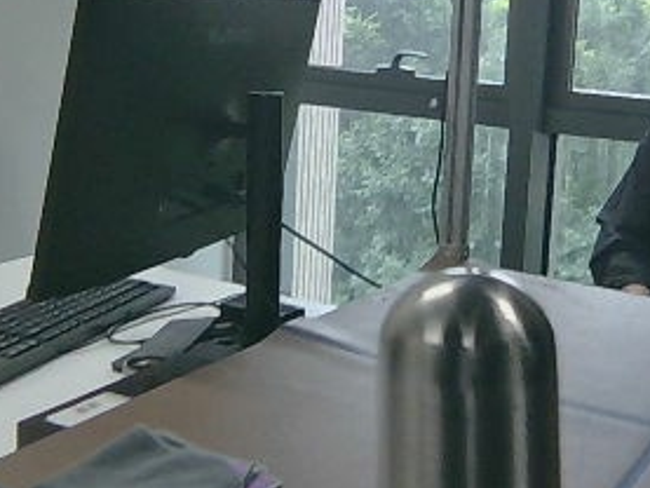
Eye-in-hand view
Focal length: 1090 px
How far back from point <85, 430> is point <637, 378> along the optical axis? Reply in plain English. Around 0.16 m, I think.
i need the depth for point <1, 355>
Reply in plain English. 1.29 m, roughly.
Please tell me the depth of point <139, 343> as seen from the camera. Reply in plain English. Around 1.38 m.
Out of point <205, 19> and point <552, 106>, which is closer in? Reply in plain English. Point <205, 19>.
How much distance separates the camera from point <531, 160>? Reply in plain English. Its depth is about 2.76 m.
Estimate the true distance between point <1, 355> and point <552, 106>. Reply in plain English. Best guess: 1.80 m.
